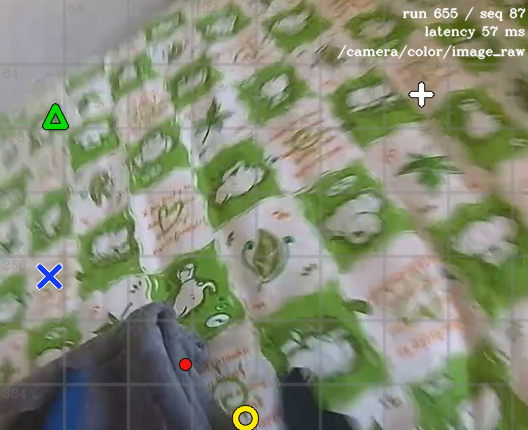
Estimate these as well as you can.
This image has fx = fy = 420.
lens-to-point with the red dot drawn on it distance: 0.144m
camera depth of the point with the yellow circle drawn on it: 0.143m
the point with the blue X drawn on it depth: 0.209m
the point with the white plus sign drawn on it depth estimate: 0.174m
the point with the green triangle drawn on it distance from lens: 0.278m
